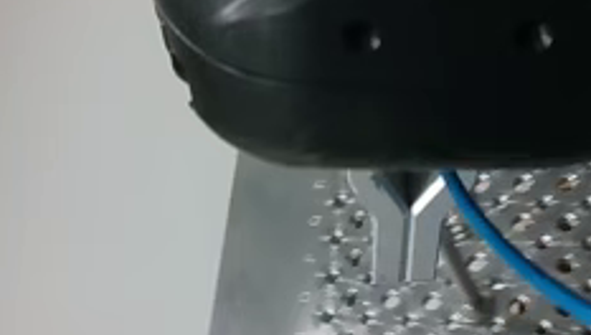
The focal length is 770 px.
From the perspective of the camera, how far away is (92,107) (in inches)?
52.16

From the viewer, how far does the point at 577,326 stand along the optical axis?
12.98 inches

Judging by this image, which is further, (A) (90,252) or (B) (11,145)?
(B) (11,145)

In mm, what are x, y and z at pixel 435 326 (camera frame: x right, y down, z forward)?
(65, 74, 351)

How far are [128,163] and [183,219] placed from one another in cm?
15.6

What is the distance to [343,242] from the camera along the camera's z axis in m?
0.384

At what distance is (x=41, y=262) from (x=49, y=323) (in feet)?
0.350

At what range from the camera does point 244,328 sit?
0.382 metres

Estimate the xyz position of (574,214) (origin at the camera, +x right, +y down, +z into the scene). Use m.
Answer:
(0.129, 0.021, 0.349)

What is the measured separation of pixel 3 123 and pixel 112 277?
39.6cm

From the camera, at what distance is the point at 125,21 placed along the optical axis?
137.6cm

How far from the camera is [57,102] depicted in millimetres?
1358

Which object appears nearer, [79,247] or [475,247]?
[475,247]

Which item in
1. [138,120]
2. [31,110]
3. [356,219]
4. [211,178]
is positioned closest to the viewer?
[356,219]

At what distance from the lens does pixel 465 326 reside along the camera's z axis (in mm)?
347

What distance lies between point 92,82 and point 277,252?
3.372 feet

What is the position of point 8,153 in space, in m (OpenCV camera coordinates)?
(-0.481, -0.022, 1.343)

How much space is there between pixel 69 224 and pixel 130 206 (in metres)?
0.109

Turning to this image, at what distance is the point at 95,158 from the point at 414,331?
1001 mm

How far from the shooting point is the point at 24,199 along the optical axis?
4.237 ft

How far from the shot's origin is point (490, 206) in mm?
365

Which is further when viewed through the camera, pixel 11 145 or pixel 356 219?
pixel 11 145

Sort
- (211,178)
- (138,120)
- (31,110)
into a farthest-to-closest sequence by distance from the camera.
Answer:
1. (31,110)
2. (138,120)
3. (211,178)
